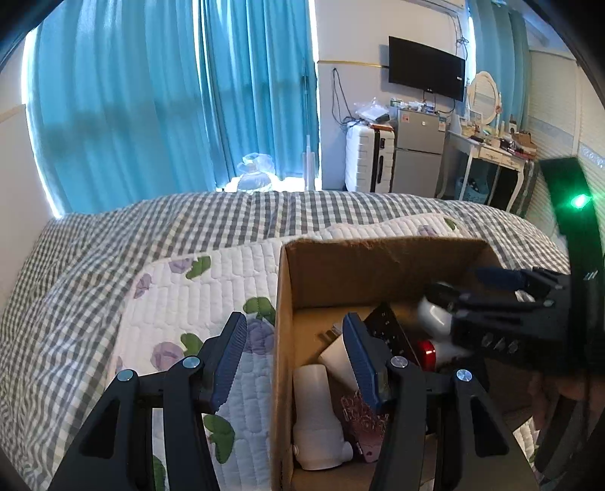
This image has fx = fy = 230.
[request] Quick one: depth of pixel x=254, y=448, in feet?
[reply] 0.5 feet
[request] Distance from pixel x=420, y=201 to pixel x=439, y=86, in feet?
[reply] 6.0 feet
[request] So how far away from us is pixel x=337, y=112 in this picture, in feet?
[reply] 5.2 feet
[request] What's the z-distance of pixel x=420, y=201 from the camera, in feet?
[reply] 1.3 feet
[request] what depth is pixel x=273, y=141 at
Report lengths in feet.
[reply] 6.0 feet
